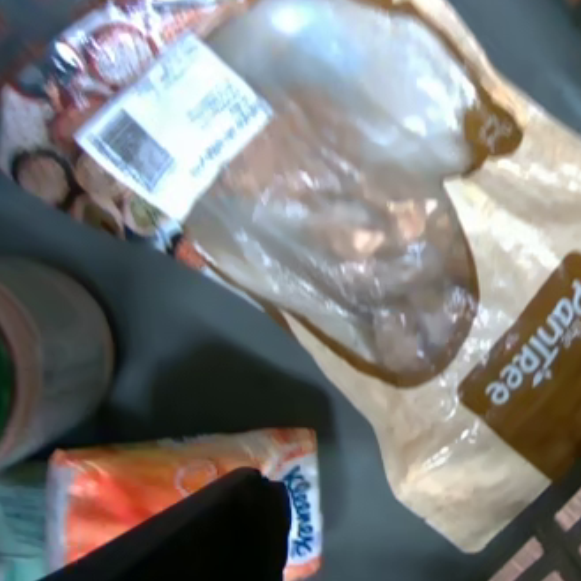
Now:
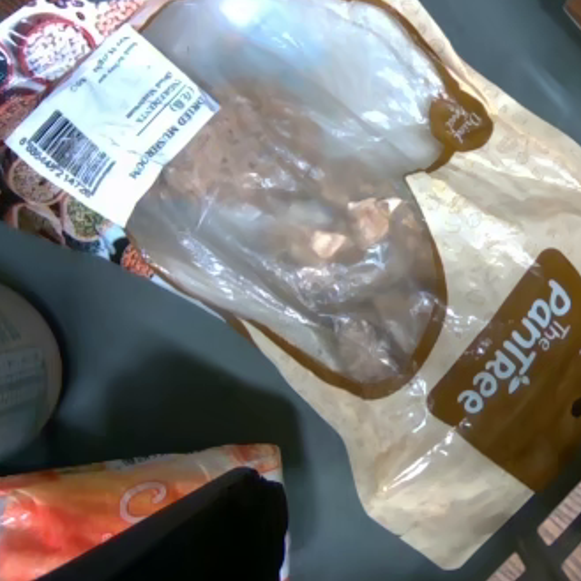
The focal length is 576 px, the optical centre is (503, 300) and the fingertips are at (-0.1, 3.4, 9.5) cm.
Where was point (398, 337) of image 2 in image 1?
[432, 331]
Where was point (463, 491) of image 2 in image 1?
[486, 478]
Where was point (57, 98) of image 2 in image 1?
[124, 100]
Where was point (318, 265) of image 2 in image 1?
[360, 261]
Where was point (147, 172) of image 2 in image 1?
[205, 170]
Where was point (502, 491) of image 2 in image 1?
[522, 479]
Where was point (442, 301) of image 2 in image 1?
[474, 298]
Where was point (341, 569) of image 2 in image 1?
[368, 549]
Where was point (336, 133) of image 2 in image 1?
[378, 138]
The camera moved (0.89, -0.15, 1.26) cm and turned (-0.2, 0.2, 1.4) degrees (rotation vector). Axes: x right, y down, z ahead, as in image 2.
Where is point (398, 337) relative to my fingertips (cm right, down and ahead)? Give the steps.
In image 1: (432, 331)
Lens distortion: small
Corrected for the turn = (432, 331) rotated by (0.2, -0.2, -1.4) degrees = (431, 331)
Shift in x = 431 − 398 = 33 px
Pixels from centre = 431 − 503 = -72 px
Depth = (focal length × move right − pixels from centre × move ahead) ÷ shift = (576 × 0.89 − (-72) × 1.26) ÷ 33 = (512.64 − (-90.72)) ÷ 33 = 603.36 ÷ 33 = 18.3 cm
Right of the camera = (x − centre x) × depth ÷ focal length = (398 − 503) × 18.3 ÷ 576 = -3.3 cm
Down from the camera = (y − centre y) × depth ÷ focal length = (337 − 300) × 18.3 ÷ 576 = 1.2 cm
Offset = (right, down, depth) − fingertips = (-3.3, 1.2, 18.3) − (-0.1, 3.4, 9.5) = (-3.2, -2.2, 8.8) cm
Is that point where the fingertips would close? no
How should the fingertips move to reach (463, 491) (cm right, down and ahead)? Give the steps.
In image 1: (486, 478)
Lens distortion: small
Corrected for the turn = (486, 478) rotated by (0.2, -0.2, -1.4) degrees = (488, 476)
Shift in x = 488 − 463 = 25 px
Pixels from centre = 488 − 503 = -15 px
Depth = (focal length × move right − pixels from centre × move ahead) ÷ shift = (576 × 0.89 − (-15) × 1.26) ÷ 25 = (512.64 − (-18.9)) ÷ 25 = 531.54 ÷ 25 = 21.3 cm
Right of the camera = (x − centre x) × depth ÷ focal length = (463 − 503) × 21.3 ÷ 576 = -1.5 cm
Down from the camera = (y − centre y) × depth ÷ focal length = (491 − 300) × 21.3 ÷ 576 = 7.1 cm
Offset = (right, down, depth) − fingertips = (-1.5, 7.1, 21.3) − (-0.1, 3.4, 9.5) = (-1.4, 3.7, 11.8) cm
Is that point where the fingertips would close? no
